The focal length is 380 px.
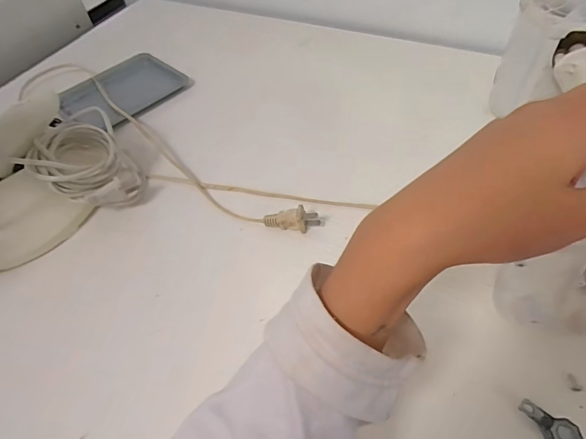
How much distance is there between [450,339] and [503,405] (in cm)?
5.6

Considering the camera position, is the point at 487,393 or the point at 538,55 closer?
the point at 487,393

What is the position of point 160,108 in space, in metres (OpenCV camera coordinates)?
(-0.181, -0.151, 0.518)

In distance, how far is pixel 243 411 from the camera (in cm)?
18.2

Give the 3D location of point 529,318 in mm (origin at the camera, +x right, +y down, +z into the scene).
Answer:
(189, 79, 302)

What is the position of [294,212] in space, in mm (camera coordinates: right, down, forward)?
(1, -7, 371)

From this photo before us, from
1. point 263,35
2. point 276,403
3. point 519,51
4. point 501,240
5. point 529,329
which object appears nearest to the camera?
point 501,240

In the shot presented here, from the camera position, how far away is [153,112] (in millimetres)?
511

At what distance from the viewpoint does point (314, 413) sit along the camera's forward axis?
0.568ft

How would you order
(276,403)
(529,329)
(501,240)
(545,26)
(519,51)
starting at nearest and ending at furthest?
(501,240) → (276,403) → (529,329) → (545,26) → (519,51)

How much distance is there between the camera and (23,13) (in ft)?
2.00

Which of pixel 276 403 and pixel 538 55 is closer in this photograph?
pixel 276 403

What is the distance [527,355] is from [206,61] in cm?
54.5

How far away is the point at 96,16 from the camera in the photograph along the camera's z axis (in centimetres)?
74.7

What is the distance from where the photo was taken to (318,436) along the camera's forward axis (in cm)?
17.5

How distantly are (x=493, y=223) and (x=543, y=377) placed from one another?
218 mm

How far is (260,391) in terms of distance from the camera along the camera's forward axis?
17.9 centimetres

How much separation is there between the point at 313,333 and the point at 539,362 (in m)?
0.23

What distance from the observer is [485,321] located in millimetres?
307

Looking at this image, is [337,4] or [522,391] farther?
[337,4]

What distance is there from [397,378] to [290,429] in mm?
55

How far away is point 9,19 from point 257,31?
38.0cm

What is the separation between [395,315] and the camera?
17.4 cm
